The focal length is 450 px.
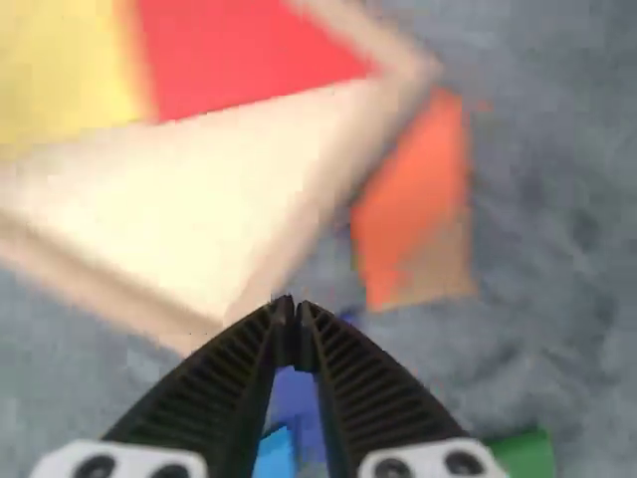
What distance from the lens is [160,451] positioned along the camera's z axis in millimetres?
74

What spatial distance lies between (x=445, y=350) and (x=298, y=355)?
77mm

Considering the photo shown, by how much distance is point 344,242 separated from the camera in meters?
0.159

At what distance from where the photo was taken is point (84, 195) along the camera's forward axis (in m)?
0.149

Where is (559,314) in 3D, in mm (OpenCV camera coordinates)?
(91, 30, 168)

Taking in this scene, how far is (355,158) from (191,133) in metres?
0.052

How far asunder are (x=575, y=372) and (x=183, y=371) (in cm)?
15.4

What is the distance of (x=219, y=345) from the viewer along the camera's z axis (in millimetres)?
103

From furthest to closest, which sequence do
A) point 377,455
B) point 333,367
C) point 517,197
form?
point 517,197, point 333,367, point 377,455

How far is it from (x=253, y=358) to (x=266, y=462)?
0.303 feet

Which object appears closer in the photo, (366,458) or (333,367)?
(366,458)

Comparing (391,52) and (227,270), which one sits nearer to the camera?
(391,52)

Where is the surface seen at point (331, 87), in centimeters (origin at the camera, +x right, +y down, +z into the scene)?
(0.6, -4.5, 13.8)

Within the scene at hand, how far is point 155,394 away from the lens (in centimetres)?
8.8

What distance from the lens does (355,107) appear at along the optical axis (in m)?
0.138

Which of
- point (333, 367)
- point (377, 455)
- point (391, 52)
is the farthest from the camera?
point (391, 52)

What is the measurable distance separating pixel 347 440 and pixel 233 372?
29 millimetres

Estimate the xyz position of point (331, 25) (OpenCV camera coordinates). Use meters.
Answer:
(0.005, -0.059, 0.129)

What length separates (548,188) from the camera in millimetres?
154

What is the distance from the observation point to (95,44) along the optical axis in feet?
0.422

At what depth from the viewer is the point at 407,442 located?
0.264 ft

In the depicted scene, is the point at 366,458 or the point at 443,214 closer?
the point at 366,458

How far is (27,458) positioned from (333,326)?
0.495 ft
